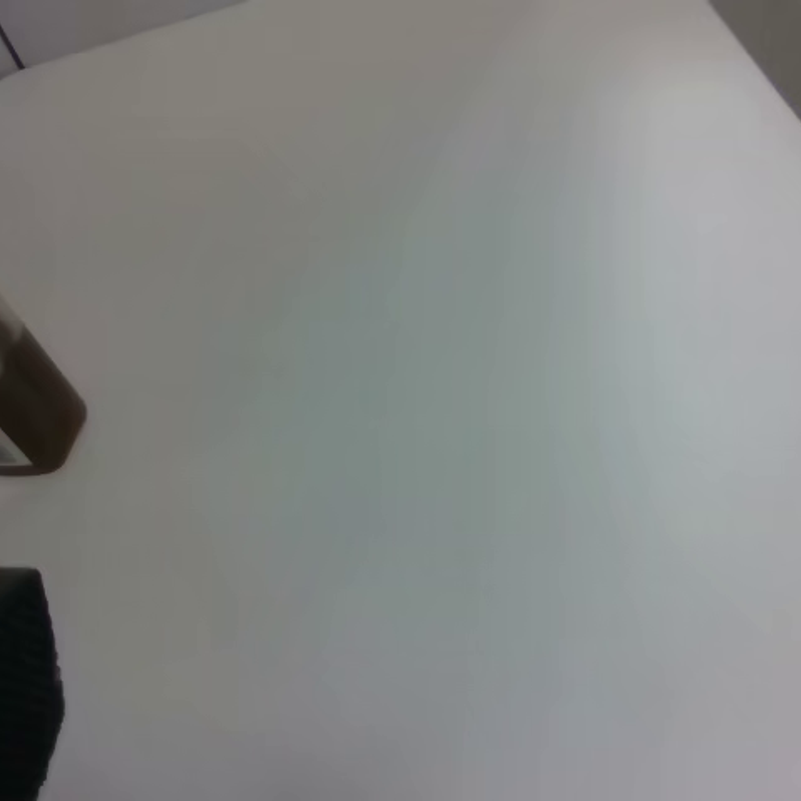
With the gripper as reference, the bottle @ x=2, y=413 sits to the left.
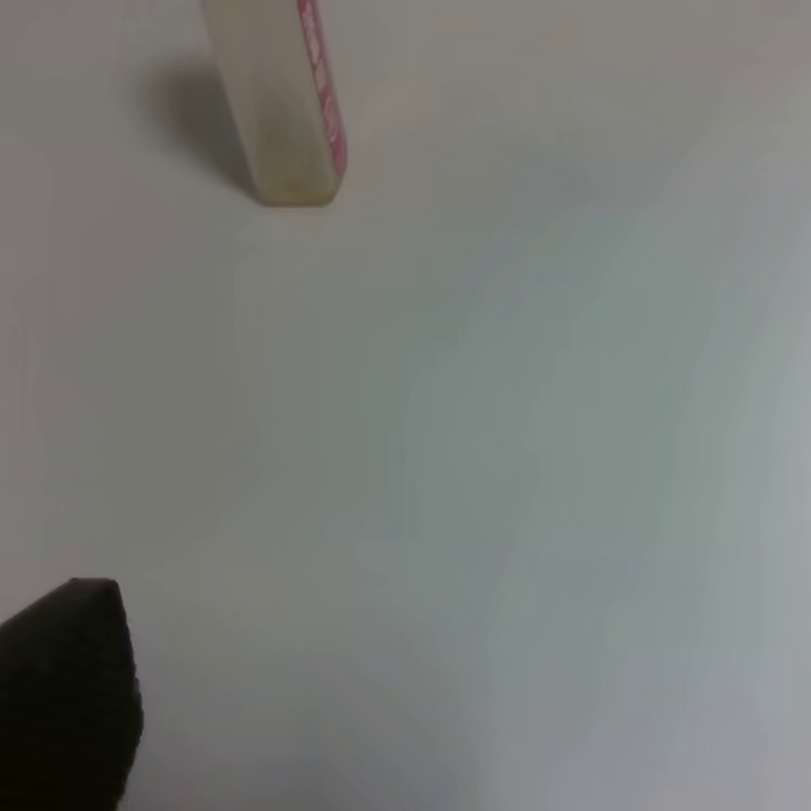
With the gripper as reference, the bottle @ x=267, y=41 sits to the left.
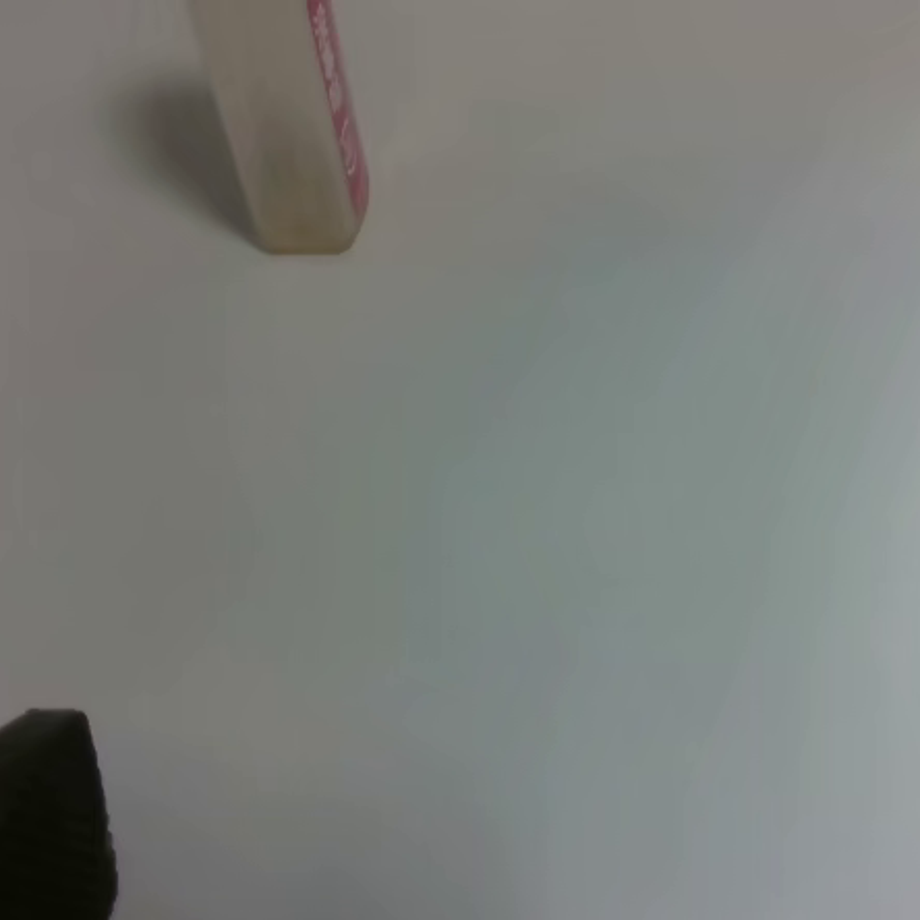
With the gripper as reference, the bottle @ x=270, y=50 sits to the left.
